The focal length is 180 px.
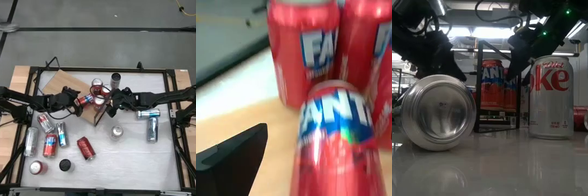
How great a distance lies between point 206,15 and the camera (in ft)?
8.651

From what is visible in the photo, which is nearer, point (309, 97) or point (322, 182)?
point (322, 182)

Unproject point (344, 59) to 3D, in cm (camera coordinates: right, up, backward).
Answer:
(5.4, 4.1, -18.3)

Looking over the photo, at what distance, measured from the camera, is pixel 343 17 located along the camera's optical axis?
157mm

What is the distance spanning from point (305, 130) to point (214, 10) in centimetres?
314.5

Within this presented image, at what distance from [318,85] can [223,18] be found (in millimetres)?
2809

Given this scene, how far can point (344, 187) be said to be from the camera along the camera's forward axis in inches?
3.74

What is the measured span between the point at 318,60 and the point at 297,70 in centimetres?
2.3

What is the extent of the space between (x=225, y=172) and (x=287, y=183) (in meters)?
0.101

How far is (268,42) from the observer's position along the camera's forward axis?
15.47 inches

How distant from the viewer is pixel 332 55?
0.164 m

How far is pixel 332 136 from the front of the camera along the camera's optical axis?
0.376ft

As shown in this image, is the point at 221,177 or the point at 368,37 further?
the point at 368,37

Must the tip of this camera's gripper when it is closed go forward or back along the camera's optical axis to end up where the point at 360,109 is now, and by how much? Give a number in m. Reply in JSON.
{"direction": "forward", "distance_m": 0.025}

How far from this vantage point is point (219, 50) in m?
2.019

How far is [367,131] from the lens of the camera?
12.1 centimetres

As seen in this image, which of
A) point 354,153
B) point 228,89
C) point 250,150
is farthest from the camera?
point 228,89

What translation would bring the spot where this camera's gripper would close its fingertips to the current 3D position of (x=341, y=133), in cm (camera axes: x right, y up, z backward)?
(1.0, -0.4, -0.7)

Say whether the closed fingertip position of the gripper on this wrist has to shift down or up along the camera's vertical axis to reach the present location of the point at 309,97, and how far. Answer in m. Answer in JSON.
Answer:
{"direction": "up", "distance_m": 0.020}

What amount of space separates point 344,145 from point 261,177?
0.089 meters

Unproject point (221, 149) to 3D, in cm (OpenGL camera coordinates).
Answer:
(-2.8, -2.0, -7.3)

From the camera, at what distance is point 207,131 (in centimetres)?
19.9

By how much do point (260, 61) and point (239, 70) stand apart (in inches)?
1.77

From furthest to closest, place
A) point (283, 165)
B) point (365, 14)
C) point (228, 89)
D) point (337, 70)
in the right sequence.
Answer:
point (228, 89) → point (337, 70) → point (283, 165) → point (365, 14)

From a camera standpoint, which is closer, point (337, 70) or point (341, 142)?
point (341, 142)

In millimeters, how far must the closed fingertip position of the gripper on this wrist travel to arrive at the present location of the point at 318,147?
15

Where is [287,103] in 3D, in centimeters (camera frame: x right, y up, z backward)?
(-0.7, -0.7, -20.8)
